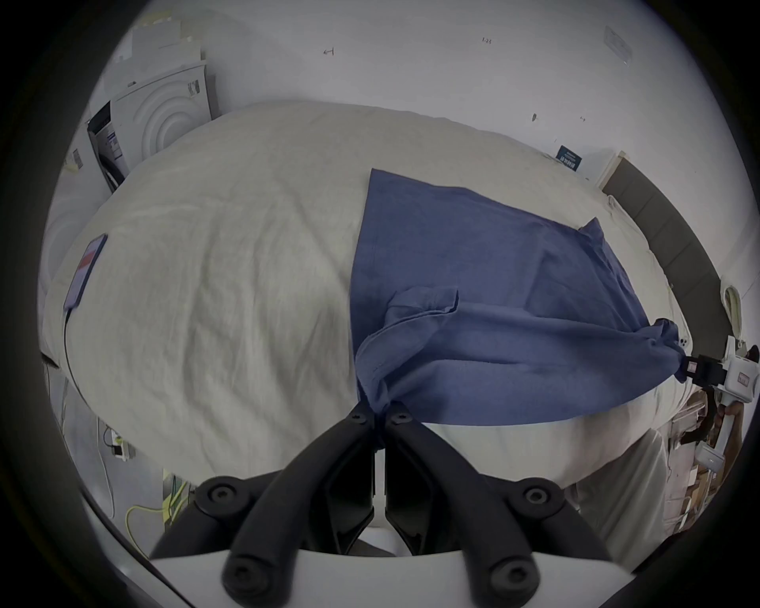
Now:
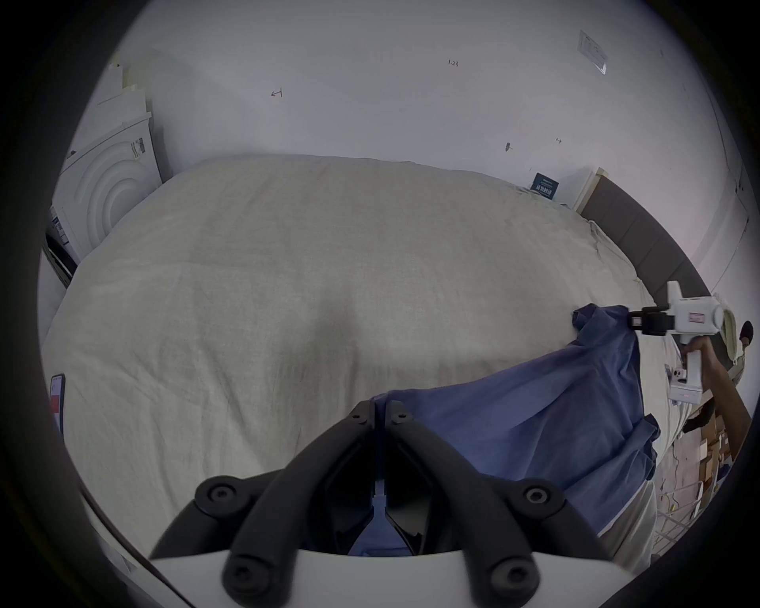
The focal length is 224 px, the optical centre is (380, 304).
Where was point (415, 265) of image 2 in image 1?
[446, 164]
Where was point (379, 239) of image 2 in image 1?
[419, 148]
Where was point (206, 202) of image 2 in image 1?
[270, 122]
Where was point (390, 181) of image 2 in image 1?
[427, 125]
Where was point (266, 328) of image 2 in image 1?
[332, 174]
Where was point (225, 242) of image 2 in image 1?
[294, 138]
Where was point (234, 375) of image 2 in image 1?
[303, 193]
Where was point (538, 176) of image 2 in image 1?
[562, 148]
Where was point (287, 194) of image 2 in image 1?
[342, 120]
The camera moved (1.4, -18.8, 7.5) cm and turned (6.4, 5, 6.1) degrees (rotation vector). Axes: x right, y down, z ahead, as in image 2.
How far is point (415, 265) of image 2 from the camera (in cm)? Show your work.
In image 1: (446, 164)
Lens distortion: too large to triangulate
Depth ≈ 35.2 cm
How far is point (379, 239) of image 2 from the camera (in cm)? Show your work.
In image 1: (419, 148)
Lens distortion: too large to triangulate
Depth ≈ 38.0 cm
